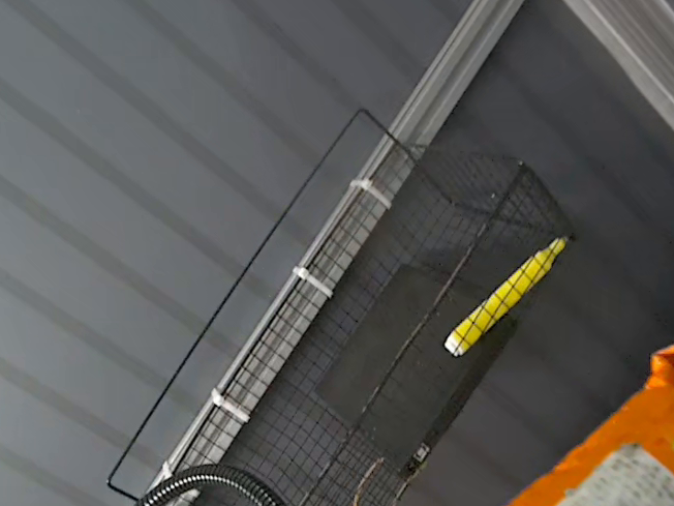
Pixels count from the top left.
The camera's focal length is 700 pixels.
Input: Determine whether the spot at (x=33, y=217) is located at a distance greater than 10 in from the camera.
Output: yes
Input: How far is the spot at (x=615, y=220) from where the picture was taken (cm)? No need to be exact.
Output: Maybe 72 cm.
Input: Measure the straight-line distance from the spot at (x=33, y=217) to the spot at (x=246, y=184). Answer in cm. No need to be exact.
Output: 17 cm or so.
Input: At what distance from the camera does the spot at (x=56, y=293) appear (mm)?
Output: Looks like 551 mm.
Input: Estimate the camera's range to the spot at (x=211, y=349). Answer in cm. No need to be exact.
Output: The camera is 59 cm from the spot at (x=211, y=349).
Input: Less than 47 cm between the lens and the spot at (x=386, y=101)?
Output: no
